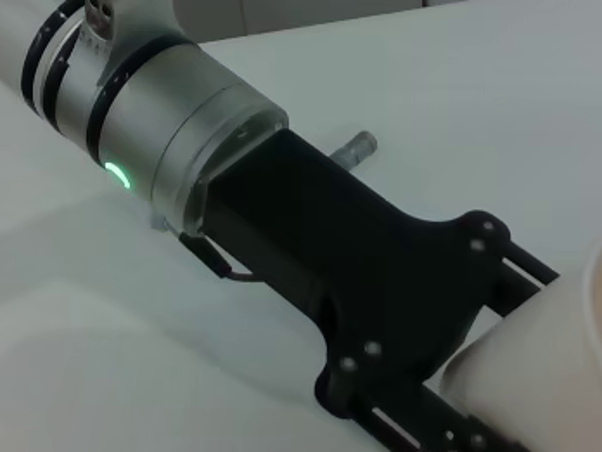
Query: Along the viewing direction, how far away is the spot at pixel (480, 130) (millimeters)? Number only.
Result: 602
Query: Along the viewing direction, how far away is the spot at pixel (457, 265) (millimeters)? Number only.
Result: 331
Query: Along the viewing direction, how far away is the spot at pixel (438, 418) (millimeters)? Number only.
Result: 308
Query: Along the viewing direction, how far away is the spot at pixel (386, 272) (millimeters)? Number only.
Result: 327
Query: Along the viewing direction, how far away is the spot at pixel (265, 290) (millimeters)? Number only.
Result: 488
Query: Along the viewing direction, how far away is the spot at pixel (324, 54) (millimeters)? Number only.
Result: 704
